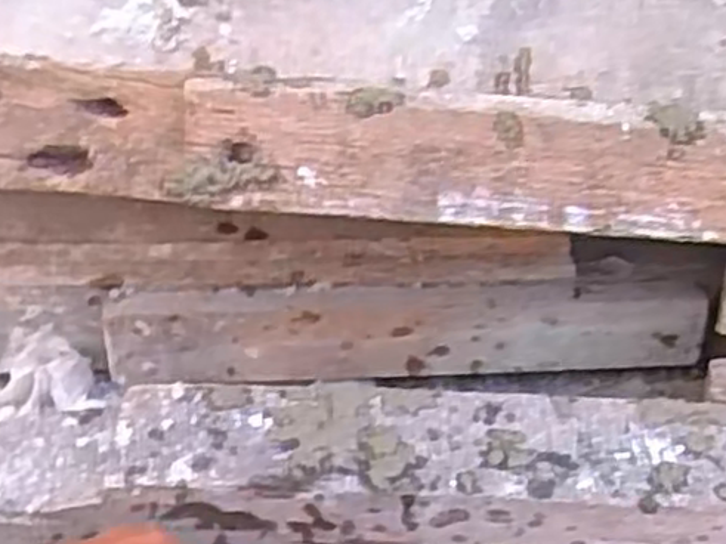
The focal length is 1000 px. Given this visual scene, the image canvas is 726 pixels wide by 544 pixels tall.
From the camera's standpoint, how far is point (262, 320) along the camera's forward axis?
0.738m

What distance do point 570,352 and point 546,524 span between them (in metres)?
0.213

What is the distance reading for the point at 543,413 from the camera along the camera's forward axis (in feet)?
2.042

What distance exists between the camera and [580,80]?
26.32 inches

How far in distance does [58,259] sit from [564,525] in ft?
1.356

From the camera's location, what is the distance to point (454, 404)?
0.622m

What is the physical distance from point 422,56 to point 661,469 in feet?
0.998

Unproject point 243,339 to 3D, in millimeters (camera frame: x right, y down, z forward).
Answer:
(-88, 50, 742)

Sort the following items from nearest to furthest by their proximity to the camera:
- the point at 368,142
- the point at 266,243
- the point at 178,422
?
the point at 368,142 → the point at 178,422 → the point at 266,243

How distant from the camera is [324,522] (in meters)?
0.599

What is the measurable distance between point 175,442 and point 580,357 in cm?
34.1

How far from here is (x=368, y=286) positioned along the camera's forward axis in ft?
2.531

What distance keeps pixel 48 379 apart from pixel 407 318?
269 mm

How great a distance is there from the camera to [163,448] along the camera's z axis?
1.954ft

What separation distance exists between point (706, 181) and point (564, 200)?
0.083 m

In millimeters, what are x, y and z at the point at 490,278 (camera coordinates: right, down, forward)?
(99, 5, 772)

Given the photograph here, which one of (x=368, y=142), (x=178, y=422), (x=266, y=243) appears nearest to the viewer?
(x=368, y=142)

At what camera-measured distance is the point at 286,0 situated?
64.3cm

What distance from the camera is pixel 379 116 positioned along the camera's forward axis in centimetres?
54.6

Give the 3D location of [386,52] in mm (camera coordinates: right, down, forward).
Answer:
(16, -142, 655)

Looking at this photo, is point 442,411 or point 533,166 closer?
point 533,166
